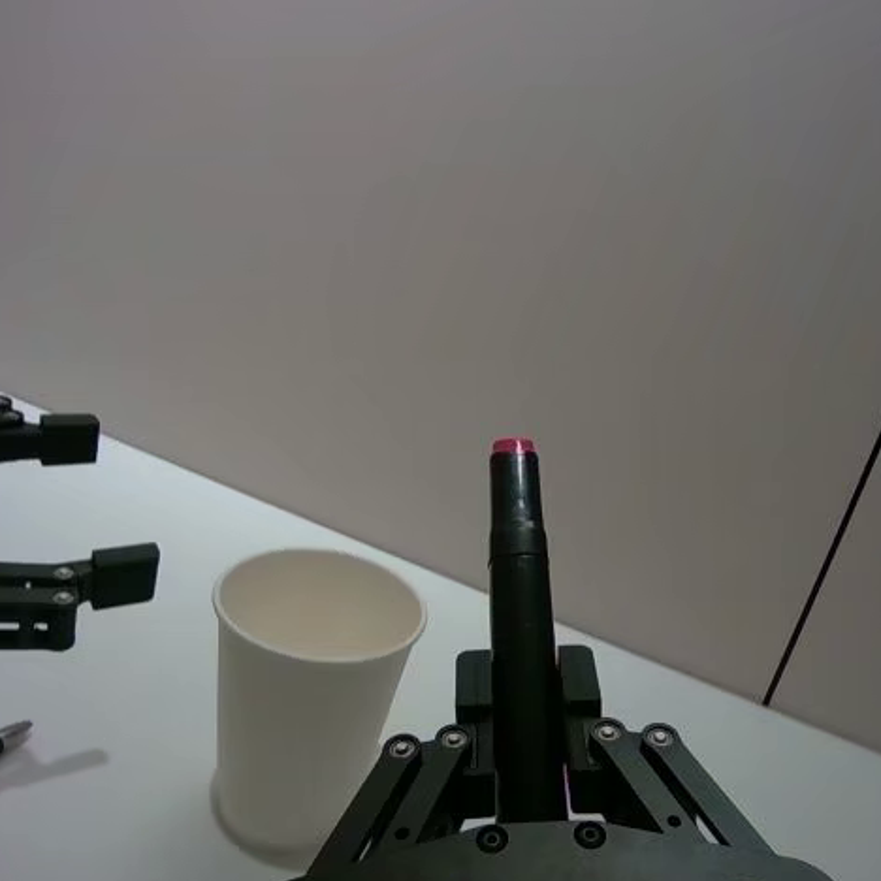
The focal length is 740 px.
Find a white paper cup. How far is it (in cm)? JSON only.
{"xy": [317, 703], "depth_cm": 27.9}
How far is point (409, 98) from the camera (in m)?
0.50
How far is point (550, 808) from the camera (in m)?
0.13
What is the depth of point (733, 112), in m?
0.44
